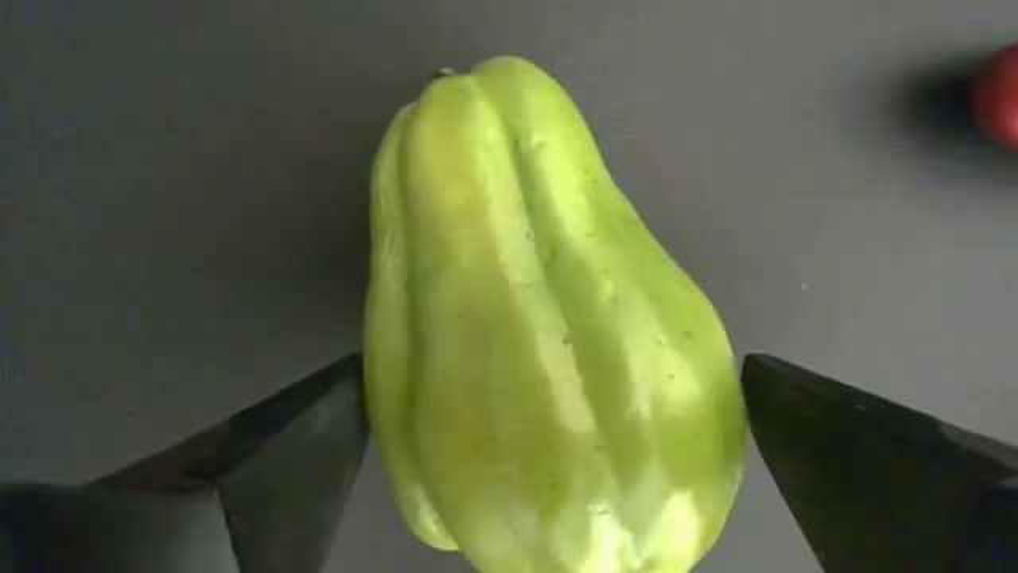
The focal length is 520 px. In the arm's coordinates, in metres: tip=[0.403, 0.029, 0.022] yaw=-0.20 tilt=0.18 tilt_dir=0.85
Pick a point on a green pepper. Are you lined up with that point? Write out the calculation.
Green pepper: pixel (533, 303)
Spot straight below the gripper: (562, 377)
Offset right in the picture ≈ -0.009 m
Offset up in the picture ≈ 0.021 m
Picture right, in the arm's axes = (cos(yaw), sin(yaw)) = (cos(-0.20), sin(-0.20)) = (0.980, -0.199)
Picture up, in the arm's axes = (-sin(yaw), cos(yaw)) = (0.199, 0.980)
Move = offset right × picture right + offset up × picture up = -0.009 × (0.980, -0.199) + 0.021 × (0.199, 0.980) = (-0.005, 0.022) m
Goal = tip + move = (0.403, 0.029) + (-0.005, 0.022) = (0.398, 0.051) m
Length of the move = √((-0.005)² + 0.022²) = 0.023 m
Lined up (within 0.02 m)? 0.023 ≥ 0.02, so no
